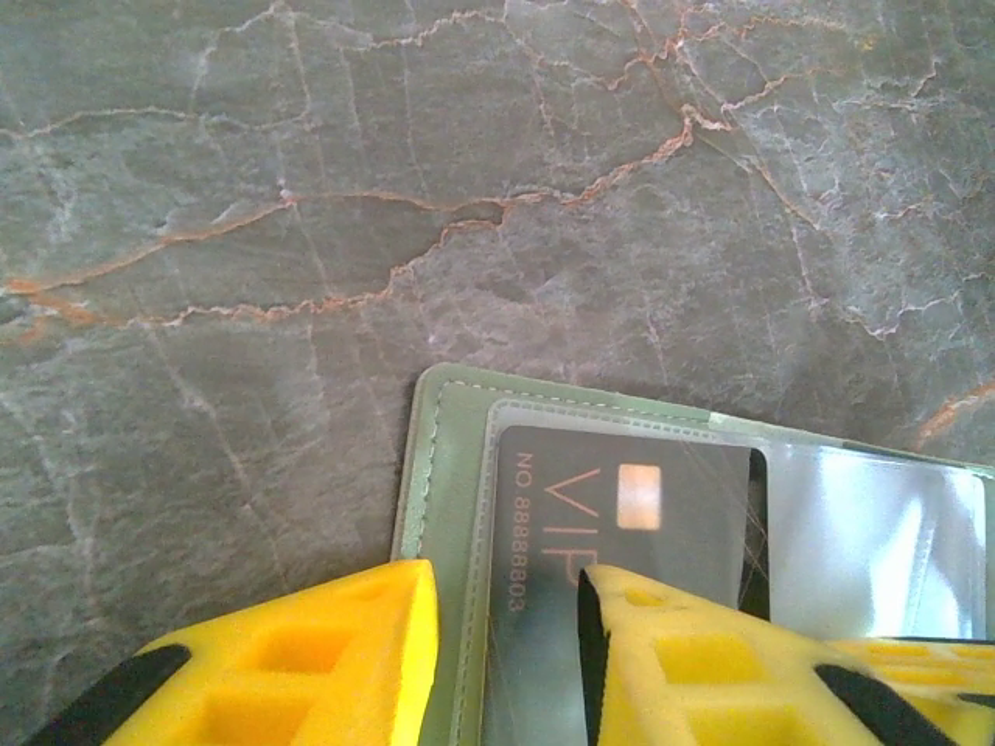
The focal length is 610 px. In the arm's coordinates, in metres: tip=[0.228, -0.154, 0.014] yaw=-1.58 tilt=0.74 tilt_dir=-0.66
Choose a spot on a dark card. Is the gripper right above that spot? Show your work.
Dark card: at (622, 530)
Going straight down, the gripper lands at: (479, 592)
Error right in the image ≈ 0.029 m
Error up in the image ≈ 0.007 m
Image right, in the arm's axes = (cos(yaw), sin(yaw)) = (cos(-1.58), sin(-1.58)) = (-0.009, -1.000)
Image up, in the arm's axes = (-sin(yaw), cos(yaw)) = (1.000, -0.009)
Move = error right × image right + error up × image up = 0.029 × (-0.009, -1.000) + 0.007 × (1.000, -0.009) = (0.007, -0.029) m
Goal = tip + move = (0.228, -0.154) + (0.007, -0.029) = (0.235, -0.183) m
Distance to move = √(0.007² + (-0.029)²) = 0.030 m
Lined up (within 0.02 m)? 0.030 ≥ 0.02, so no
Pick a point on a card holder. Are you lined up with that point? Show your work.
Card holder: at (439, 468)
Going straight down, the gripper lands at: (479, 592)
Error right in the image ≈ -0.006 m
Error up in the image ≈ 0.020 m
Image right, in the arm's axes = (cos(yaw), sin(yaw)) = (cos(-1.58), sin(-1.58)) = (-0.009, -1.000)
Image up, in the arm's axes = (-sin(yaw), cos(yaw)) = (1.000, -0.009)
Move = error right × image right + error up × image up = -0.006 × (-0.009, -1.000) + 0.020 × (1.000, -0.009) = (0.020, 0.006) m
Goal = tip + move = (0.228, -0.154) + (0.020, 0.006) = (0.248, -0.148) m
Distance to move = √(0.020² + 0.006²) = 0.021 m
Lined up (within 0.02 m)? 0.021 ≥ 0.02, so no
